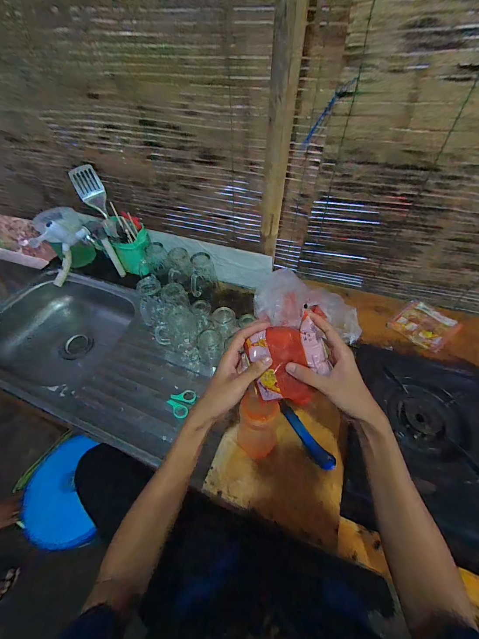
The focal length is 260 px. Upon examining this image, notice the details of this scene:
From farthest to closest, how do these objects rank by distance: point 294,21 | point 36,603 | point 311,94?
point 36,603 → point 311,94 → point 294,21

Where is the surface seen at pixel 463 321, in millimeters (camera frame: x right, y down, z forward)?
(619, 5, 710)

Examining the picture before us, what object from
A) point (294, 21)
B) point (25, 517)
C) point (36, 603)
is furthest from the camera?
point (36, 603)

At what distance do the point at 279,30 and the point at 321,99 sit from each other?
0.17 m

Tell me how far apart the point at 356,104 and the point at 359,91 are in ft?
0.07

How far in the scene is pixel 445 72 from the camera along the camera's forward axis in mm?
449

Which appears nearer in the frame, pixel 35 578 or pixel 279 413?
pixel 279 413

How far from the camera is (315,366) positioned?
0.36 metres

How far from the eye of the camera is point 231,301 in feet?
2.72

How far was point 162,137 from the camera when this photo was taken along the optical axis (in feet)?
2.44

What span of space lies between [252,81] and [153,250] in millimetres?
500

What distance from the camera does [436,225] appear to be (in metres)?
0.64

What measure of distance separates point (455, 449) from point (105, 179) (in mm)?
1156

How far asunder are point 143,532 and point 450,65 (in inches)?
34.15

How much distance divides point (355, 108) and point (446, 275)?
1.679 feet

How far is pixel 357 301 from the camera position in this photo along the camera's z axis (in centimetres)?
78.3

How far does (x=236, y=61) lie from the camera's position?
551 millimetres

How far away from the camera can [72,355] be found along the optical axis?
2.851 ft

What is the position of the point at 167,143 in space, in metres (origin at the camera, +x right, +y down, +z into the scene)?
(-0.211, -0.514, 0.749)

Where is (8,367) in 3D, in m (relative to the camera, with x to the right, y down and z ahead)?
(-0.796, 0.166, 0.883)

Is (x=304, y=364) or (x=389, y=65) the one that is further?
(x=389, y=65)

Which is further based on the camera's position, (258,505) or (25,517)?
(25,517)

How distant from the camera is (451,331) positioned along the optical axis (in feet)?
2.27
